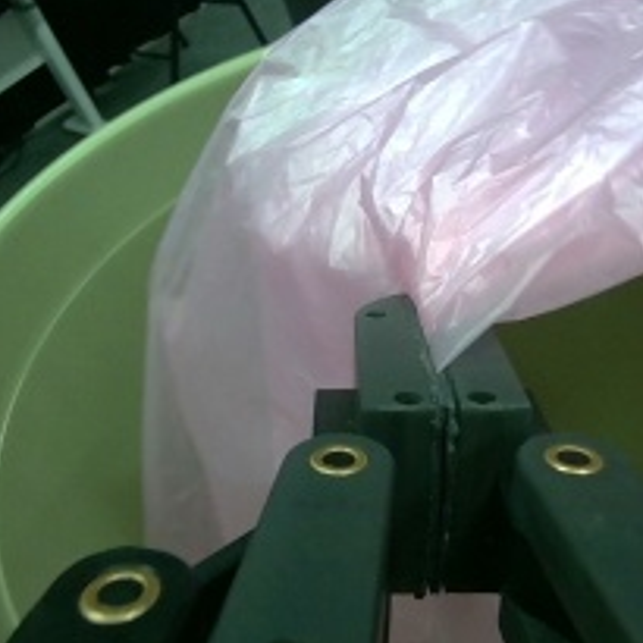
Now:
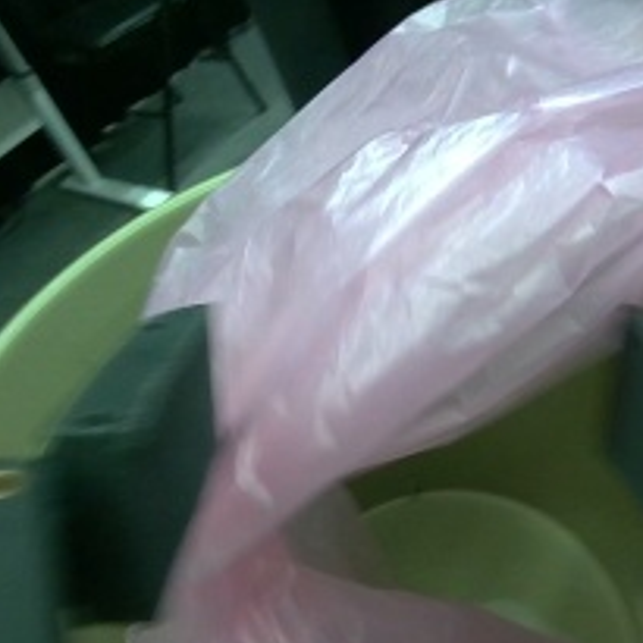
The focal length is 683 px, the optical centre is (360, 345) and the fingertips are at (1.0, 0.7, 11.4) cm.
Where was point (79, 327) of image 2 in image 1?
[91, 208]
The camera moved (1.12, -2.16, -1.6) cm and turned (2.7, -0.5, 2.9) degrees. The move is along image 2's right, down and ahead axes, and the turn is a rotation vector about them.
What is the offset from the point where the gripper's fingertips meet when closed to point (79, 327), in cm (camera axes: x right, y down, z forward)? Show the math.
In image 1: (91, 208)
Lens distortion: small
Without the rotation = (91, 208) rotated by (-2.7, 0.5, -2.9) degrees = (94, 255)
Parallax in y = 255 - 327 = -72 px
Pixels from centre = 255 - 345 = -90 px
Depth = (focal length * move down - pixels from centre * move ahead) / parallax = (683 * (-2.16) - (-90) * (-1.6)) / (-72) = (-1475.28 - 144) / (-72) = -1619.28 / (-72) = 22.5 cm
Right of the camera = (x - centre x) * depth / focal length = (79 - 360) * 22.5 / 683 = -9.3 cm
Down from the camera = (y - centre y) * depth / focal length = (327 - 345) * 22.5 / 683 = -0.6 cm
Offset = (right, down, depth) - fingertips = (-9.3, -0.6, 22.5) - (1.0, 0.7, 11.4) = (-10.3, -1.3, 11.1) cm
Would closing now pinch that exact spot? no
